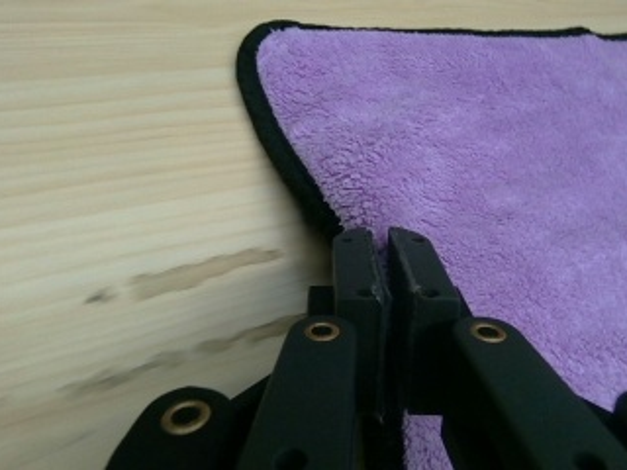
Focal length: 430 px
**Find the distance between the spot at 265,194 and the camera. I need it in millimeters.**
156 mm

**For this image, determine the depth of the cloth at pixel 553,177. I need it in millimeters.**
182 mm

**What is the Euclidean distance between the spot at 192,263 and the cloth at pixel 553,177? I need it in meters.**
0.16 m

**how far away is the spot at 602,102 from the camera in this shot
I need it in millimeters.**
214 mm

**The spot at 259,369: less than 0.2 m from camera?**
Yes

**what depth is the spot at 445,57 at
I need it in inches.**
8 in

